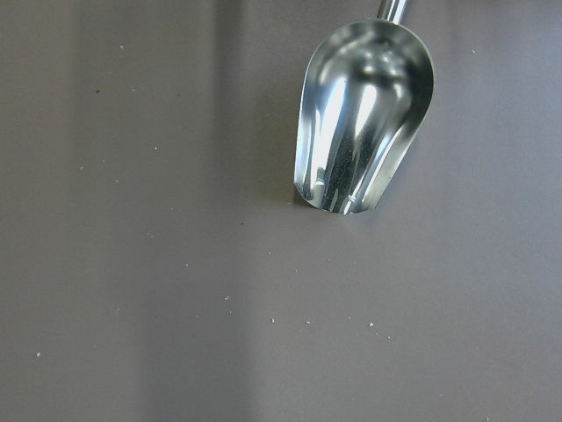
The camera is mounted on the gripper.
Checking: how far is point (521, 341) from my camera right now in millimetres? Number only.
331

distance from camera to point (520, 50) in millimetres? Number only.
340

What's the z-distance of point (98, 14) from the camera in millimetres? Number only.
346

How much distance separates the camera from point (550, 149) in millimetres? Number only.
337

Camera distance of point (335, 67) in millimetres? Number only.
311

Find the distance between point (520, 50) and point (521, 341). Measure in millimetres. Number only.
242

